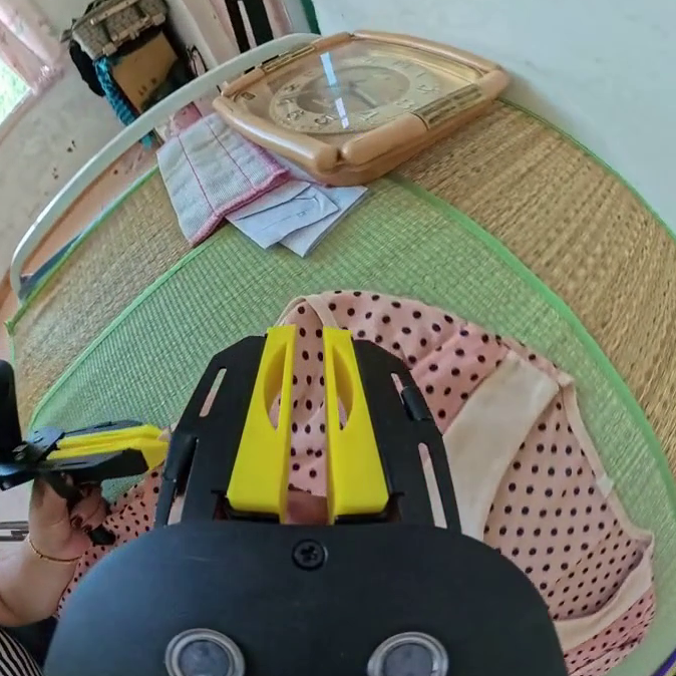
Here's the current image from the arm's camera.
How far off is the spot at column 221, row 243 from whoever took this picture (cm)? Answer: Close to 29.8 cm.
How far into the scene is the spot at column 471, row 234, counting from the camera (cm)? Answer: About 24.2 cm from the camera.
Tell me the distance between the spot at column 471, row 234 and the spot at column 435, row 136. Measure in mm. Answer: 133 mm
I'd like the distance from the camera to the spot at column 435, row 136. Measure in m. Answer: The spot at column 435, row 136 sits about 0.266 m away.
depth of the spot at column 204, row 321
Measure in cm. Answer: Close to 26.9 cm.
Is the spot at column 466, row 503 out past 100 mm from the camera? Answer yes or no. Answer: yes
